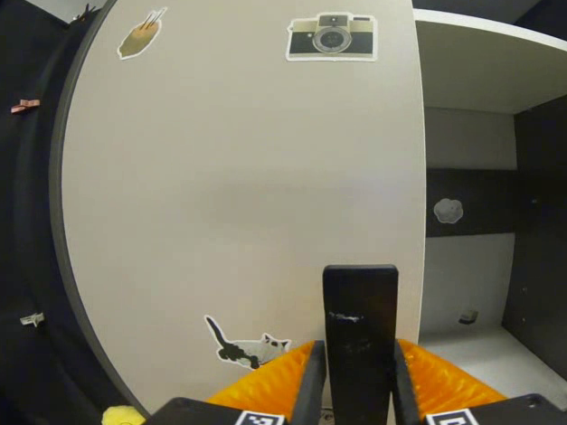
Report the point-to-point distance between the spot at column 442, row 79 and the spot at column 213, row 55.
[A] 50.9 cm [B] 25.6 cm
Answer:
B
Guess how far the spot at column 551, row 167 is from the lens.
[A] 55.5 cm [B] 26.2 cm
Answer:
B
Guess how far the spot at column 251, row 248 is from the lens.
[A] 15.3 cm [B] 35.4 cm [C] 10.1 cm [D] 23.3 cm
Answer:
A
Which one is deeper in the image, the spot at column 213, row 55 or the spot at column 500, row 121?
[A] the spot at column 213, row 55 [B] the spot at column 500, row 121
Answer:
B
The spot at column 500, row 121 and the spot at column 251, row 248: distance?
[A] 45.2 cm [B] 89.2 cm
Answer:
A
